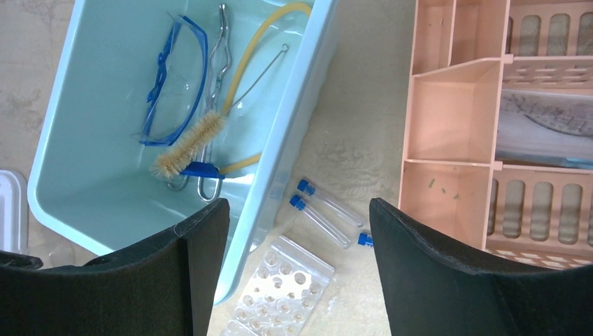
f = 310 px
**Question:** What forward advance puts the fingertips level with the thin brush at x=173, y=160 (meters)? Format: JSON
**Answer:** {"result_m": 0.132}

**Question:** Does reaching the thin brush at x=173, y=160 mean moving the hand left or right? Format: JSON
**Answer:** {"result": "left"}

